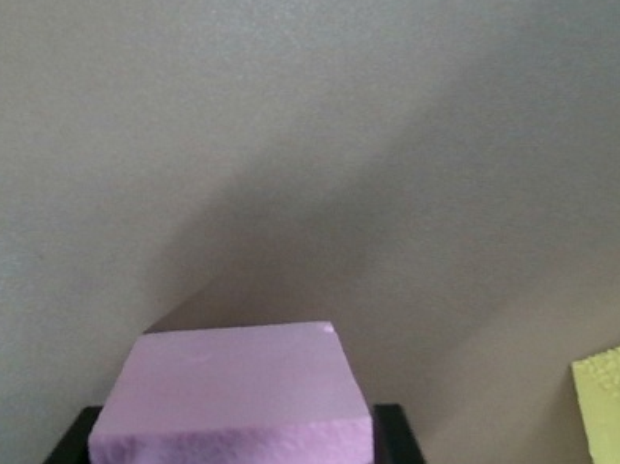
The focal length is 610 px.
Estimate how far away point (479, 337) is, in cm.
19.5
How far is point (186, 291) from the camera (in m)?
0.184
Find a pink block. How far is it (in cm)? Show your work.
Location: (228, 445)
Endpoints: (90, 450), (372, 450)
Apparent size = 372 - 90 = 282 px
Physical size ≈ 5.7 cm
Depth = focal length · physical size / apparent size = 610 · 5.7 / 282 = 12.3 cm
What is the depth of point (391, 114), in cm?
18.2
